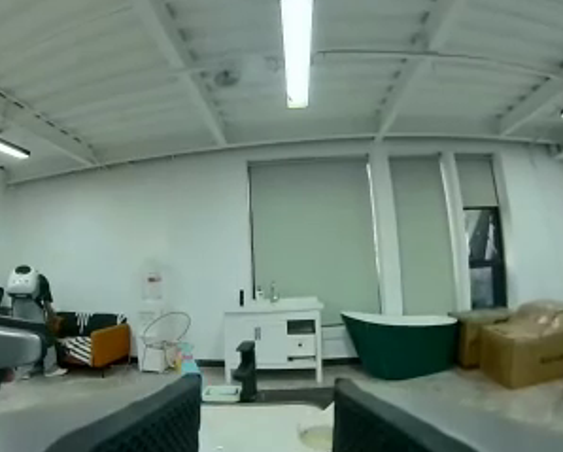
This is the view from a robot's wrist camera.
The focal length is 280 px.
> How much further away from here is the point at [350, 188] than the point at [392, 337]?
1.06 meters
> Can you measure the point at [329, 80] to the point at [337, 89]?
0.18 meters
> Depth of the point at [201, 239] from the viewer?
3.35 meters
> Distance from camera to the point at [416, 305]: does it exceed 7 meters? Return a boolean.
false
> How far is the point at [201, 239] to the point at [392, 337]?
2.35 meters
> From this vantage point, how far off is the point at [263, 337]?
2.67 meters
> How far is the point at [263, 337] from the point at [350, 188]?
2.04 meters
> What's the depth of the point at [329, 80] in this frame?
2.56 meters
